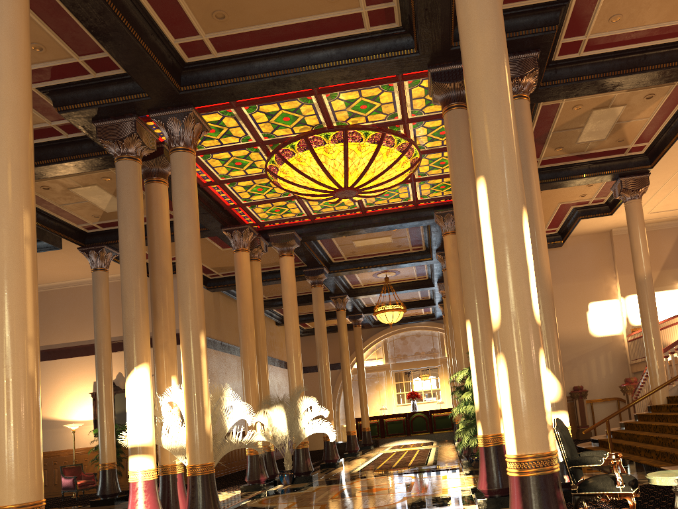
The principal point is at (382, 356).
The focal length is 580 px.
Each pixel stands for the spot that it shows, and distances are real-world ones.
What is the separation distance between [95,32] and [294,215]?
7.11m

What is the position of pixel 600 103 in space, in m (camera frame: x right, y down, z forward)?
(3.63, -4.33, 9.82)

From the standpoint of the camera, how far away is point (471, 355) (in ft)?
24.8

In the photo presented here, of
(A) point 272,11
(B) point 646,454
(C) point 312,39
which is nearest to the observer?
(A) point 272,11

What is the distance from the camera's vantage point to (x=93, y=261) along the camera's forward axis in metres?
13.3

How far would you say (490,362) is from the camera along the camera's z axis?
7.47 meters

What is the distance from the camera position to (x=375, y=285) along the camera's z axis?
21490 millimetres

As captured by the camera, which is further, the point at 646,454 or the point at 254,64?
the point at 646,454

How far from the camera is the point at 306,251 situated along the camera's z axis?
15.4m

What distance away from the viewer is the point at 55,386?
55.8 ft

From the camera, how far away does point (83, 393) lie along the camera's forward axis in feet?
55.4

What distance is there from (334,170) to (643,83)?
5.11m

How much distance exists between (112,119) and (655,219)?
15026 mm

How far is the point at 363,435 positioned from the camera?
24745mm

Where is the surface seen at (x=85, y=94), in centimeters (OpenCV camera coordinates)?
(-413, -358, 785)

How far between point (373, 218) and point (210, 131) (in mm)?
5295

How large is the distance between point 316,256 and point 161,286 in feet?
24.8

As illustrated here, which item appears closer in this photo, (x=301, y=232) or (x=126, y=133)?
(x=126, y=133)

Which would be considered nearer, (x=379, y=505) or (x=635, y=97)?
(x=379, y=505)

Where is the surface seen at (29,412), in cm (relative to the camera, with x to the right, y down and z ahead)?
(-277, 43, 450)

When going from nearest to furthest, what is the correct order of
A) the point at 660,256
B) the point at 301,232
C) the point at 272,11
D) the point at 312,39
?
the point at 272,11 < the point at 312,39 < the point at 301,232 < the point at 660,256

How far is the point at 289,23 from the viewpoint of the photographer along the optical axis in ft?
23.1

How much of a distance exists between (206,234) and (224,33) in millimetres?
6621
